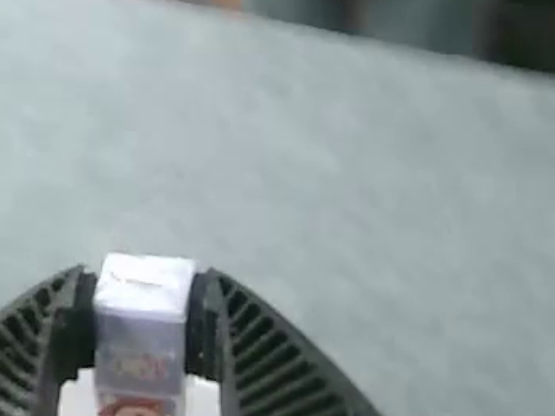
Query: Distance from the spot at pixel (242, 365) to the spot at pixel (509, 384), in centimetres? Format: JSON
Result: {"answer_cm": 31.3}
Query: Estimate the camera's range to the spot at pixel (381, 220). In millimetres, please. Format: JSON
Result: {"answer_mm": 448}
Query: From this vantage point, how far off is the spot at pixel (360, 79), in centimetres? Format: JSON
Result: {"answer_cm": 51.2}
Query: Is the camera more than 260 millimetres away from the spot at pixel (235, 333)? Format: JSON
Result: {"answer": false}
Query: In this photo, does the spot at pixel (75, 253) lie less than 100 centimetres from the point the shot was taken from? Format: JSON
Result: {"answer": true}
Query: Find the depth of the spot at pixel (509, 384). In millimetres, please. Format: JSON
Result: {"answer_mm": 391}
